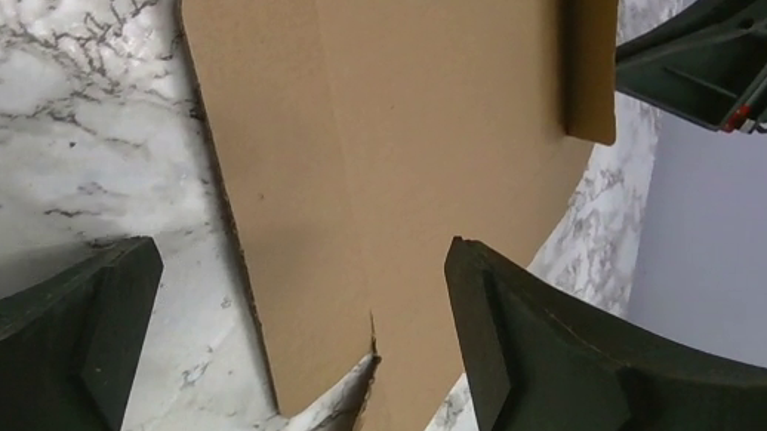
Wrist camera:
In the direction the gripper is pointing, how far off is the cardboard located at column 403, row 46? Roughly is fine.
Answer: About 11 cm along the axis.
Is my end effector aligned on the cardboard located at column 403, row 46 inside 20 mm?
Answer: No
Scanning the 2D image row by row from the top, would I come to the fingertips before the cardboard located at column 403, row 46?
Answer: No.
